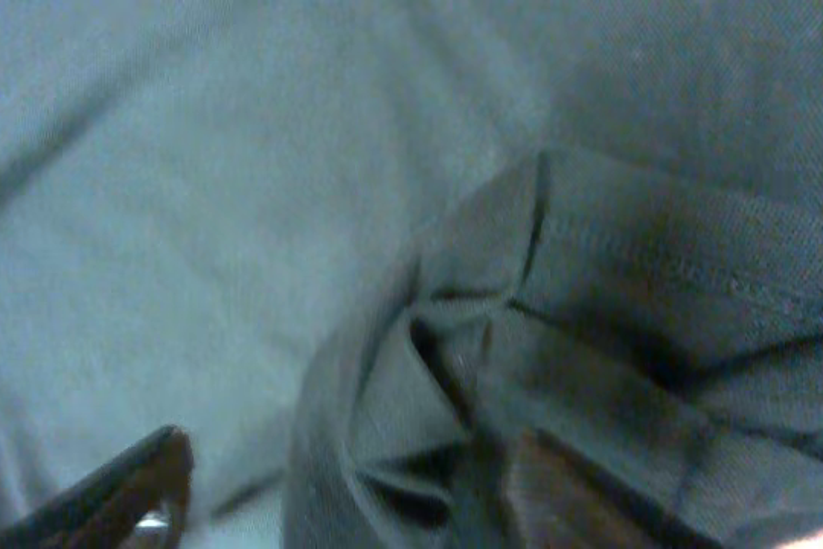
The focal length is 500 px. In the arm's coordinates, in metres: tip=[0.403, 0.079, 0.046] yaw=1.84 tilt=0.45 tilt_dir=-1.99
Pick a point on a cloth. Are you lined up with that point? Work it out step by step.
Cloth: pixel (160, 166)
Where the gripper would land: (414, 367)
Gap right in the picture ≈ -0.089 m
Gap up in the picture ≈ 0.059 m
Picture right, in the arm's axes = (cos(yaw), sin(yaw)) = (cos(1.84), sin(1.84)) = (-0.266, 0.964)
Picture up, in the arm's axes = (-sin(yaw), cos(yaw)) = (-0.964, -0.266)
Move = gap right × picture right + gap up × picture up = -0.089 × (-0.266, 0.964) + 0.059 × (-0.964, -0.266) = (-0.033, -0.101) m
Goal = tip + move = (0.403, 0.079) + (-0.033, -0.101) = (0.370, -0.022) m
Distance to move = √((-0.033)² + (-0.101)²) = 0.106 m
Lined up (within 0.02 m)? 0.106 ≥ 0.02, so no
